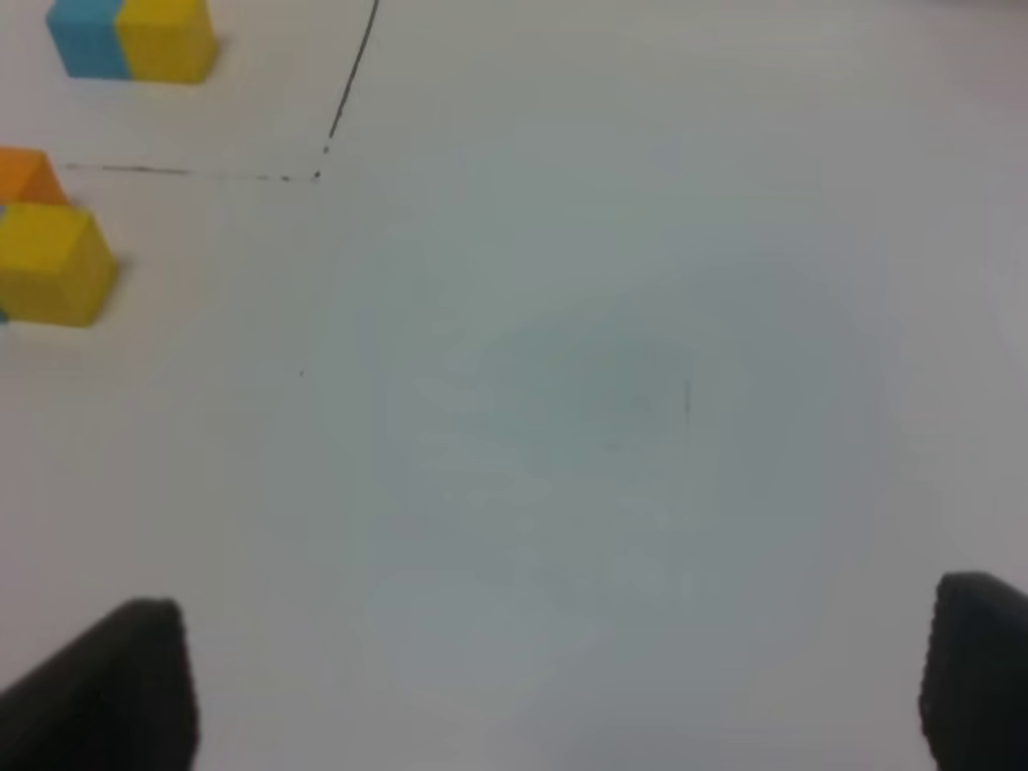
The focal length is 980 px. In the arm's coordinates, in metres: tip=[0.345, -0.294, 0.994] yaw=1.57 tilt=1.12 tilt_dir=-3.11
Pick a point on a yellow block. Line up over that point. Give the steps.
Yellow block: at (52, 265)
Spot straight below the gripper: below the image
Gap right in the image ≈ -0.219 m
Gap up in the image ≈ 0.289 m
Image right, in the arm's axes = (cos(yaw), sin(yaw)) = (cos(1.57), sin(1.57)) = (0.001, 1.000)
Image up, in the arm's axes = (-sin(yaw), cos(yaw)) = (-1.000, 0.001)
Move = gap right × image right + gap up × image up = -0.219 × (0.001, 1.000) + 0.289 × (-1.000, 0.001) = (-0.289, -0.219) m
Target = tip + move = (0.345, -0.294) + (-0.289, -0.219) = (0.056, -0.513) m
Distance to move = √((-0.289)² + (-0.219)²) = 0.363 m
Lined up before moving (within 0.02 m)? 0.363 ≥ 0.02, so no
